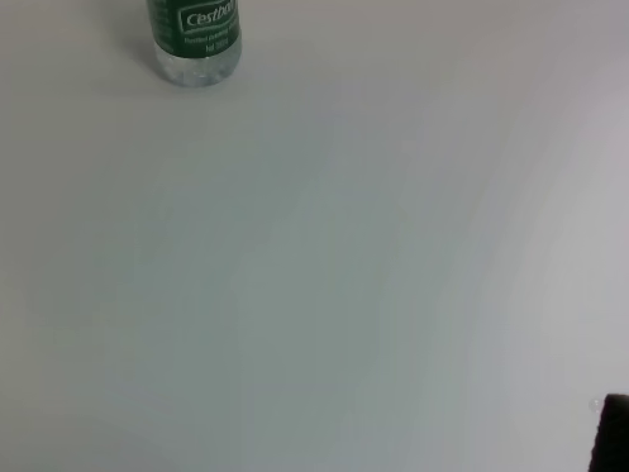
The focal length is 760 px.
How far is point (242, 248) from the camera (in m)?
0.429
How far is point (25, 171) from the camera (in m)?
0.470
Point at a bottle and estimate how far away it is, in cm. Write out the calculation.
Pixel: (194, 10)
Endpoints: (154, 34), (238, 26)
Span in the image = sqrt((238 - 154)^2 + (34 - 26)^2) = 84 px
Real span ≈ 5.5 cm
Depth = focal length * real span / span in the image = 760 * 5.5 / 84 = 49.8 cm
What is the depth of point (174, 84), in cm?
51.9
